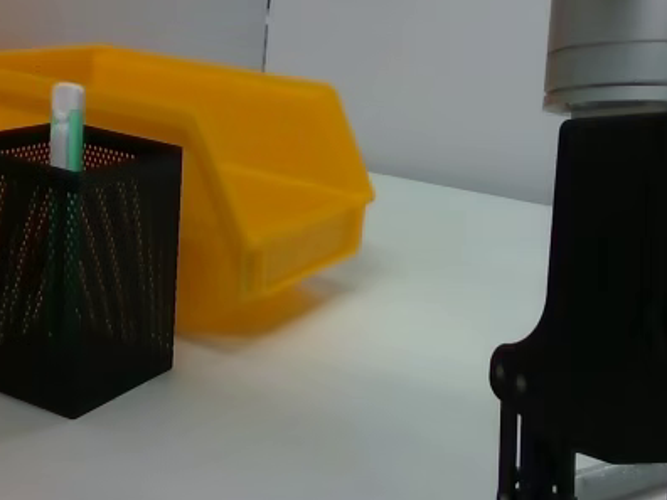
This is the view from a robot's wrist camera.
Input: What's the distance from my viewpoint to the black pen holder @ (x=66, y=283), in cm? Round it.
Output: 41 cm.
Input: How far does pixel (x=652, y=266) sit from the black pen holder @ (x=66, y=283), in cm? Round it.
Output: 24 cm.
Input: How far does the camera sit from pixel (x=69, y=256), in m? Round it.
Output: 0.41 m.
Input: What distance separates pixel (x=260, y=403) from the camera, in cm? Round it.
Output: 47 cm.
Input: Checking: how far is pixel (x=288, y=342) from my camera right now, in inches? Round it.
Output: 21 in.
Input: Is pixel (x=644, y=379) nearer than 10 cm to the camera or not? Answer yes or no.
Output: No.
